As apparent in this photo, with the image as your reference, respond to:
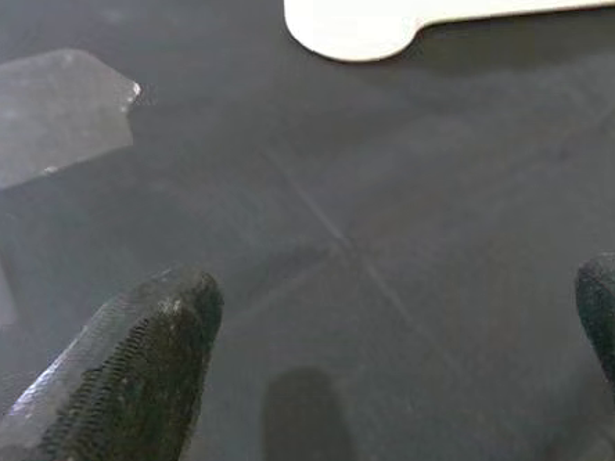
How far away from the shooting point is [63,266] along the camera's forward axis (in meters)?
0.18

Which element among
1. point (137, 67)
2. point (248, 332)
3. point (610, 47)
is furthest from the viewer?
point (610, 47)

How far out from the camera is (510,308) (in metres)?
0.18

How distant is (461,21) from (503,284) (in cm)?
13.8

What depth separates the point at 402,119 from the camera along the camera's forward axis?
21.9 cm

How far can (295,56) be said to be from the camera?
0.775ft

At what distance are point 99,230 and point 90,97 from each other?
2.40 inches

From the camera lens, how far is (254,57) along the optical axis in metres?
0.23

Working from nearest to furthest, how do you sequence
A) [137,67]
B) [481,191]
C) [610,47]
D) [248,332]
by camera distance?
[248,332]
[481,191]
[137,67]
[610,47]

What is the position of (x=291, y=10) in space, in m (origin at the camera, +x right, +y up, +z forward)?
(-0.006, 0.091, 0.231)

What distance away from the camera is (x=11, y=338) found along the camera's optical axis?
0.17 metres

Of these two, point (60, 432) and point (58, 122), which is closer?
point (60, 432)

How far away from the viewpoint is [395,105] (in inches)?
8.78

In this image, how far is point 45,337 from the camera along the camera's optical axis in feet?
0.54

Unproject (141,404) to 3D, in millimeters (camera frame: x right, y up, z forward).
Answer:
(-20, -22, 73)

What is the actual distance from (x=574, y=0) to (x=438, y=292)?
178 mm

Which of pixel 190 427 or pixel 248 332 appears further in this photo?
pixel 248 332

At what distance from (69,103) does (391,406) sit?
0.516 ft

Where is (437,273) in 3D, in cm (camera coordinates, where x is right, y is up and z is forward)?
(4.3, -1.4, 18.3)

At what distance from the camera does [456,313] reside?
0.576 ft

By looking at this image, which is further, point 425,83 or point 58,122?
point 425,83

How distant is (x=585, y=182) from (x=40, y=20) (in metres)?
0.23

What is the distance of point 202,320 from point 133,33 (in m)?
0.18
